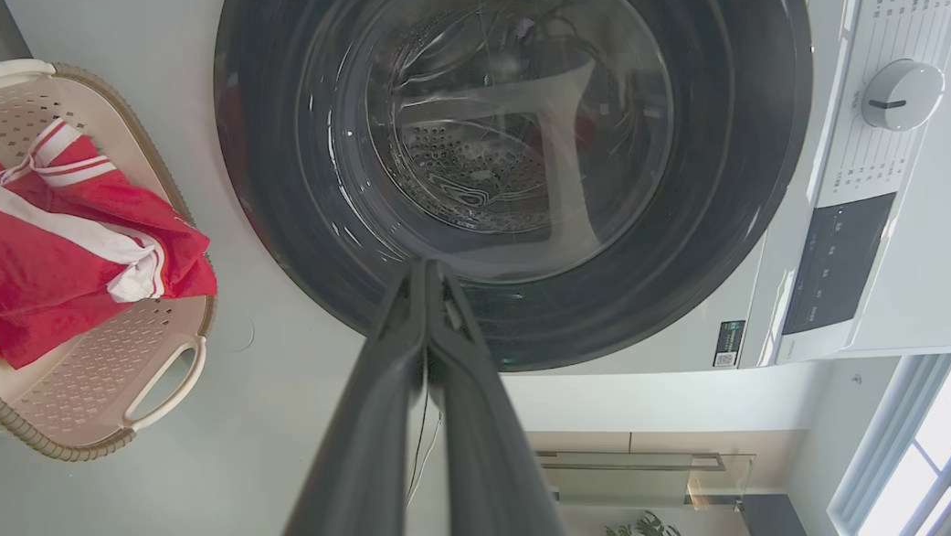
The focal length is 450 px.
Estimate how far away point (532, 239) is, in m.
0.461
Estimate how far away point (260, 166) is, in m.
0.381
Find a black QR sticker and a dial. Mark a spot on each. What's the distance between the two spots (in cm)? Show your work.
Black QR sticker: at (728, 343), depth ~ 44.4 cm
Dial: at (901, 95), depth ~ 31.0 cm
Gap across the image ~ 21.7 cm
Depth gap = 44.4 - 31.0 = 13.4 cm
Distance = sqrt(gap across the image**2 + depth gap**2) = sqrt(21.7**2 + 13.4**2) = 25.5 cm
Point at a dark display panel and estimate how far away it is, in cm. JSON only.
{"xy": [838, 262], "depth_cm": 39.1}
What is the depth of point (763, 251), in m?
0.389
